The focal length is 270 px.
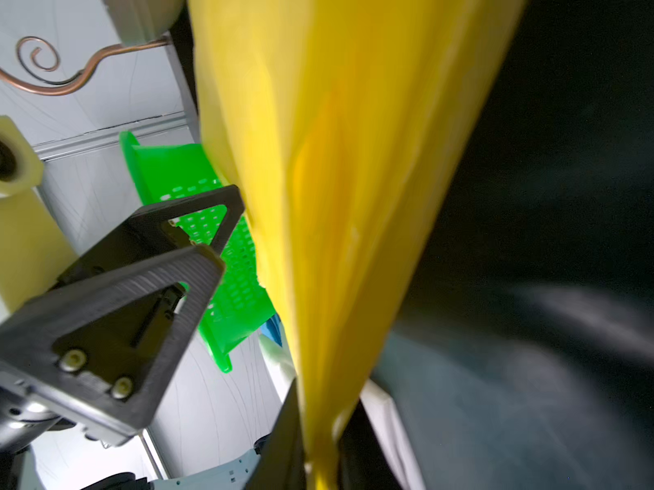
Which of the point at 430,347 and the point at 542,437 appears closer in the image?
the point at 542,437

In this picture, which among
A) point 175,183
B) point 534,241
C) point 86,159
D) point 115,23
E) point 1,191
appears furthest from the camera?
point 86,159

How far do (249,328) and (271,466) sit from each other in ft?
0.856

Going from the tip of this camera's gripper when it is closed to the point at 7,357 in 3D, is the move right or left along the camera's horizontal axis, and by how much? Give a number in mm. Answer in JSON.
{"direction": "left", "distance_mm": 102}

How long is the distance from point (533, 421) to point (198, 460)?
997 millimetres

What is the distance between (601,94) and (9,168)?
199mm

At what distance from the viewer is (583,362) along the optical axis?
65 millimetres

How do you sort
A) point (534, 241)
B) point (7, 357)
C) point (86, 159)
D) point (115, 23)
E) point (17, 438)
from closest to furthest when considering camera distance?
point (534, 241) → point (7, 357) → point (17, 438) → point (115, 23) → point (86, 159)

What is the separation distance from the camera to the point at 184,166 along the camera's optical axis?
25.7 cm

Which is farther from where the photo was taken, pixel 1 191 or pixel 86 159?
pixel 86 159

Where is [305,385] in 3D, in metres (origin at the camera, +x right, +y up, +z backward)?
(-0.006, -0.034, -0.073)

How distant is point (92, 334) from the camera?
0.344 feet

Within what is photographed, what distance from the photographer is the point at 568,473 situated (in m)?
0.078

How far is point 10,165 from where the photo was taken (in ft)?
0.374

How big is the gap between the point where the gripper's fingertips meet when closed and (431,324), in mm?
50

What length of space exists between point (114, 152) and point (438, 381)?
0.859 m

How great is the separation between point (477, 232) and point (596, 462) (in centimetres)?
5.7

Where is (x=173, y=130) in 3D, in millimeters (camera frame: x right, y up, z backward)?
(-433, 299, -738)

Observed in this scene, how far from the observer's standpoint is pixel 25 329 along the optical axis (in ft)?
0.288

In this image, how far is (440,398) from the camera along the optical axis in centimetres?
11.8

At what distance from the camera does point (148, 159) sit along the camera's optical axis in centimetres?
24.2

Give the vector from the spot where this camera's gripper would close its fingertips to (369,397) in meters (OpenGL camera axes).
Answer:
(0.031, -0.037, -0.074)

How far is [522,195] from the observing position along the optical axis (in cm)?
6.3

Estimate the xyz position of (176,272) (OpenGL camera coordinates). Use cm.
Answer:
(-6.1, -1.0, -10.7)

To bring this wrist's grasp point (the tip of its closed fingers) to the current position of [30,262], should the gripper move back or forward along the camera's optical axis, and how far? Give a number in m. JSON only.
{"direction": "forward", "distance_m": 0.029}

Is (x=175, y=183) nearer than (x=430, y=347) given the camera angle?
No

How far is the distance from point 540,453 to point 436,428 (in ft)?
0.168
